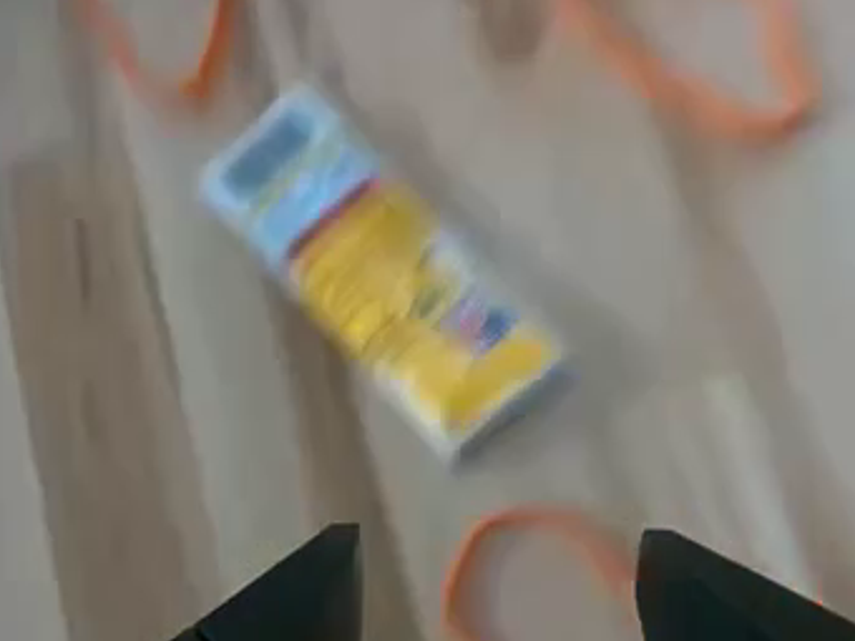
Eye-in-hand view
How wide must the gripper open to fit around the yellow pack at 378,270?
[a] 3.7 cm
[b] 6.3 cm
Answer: a
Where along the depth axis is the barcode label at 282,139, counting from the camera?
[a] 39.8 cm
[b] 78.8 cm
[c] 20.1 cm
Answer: c
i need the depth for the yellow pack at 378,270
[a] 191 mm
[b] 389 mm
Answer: a
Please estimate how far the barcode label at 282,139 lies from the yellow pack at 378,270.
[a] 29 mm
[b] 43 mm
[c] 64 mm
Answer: b
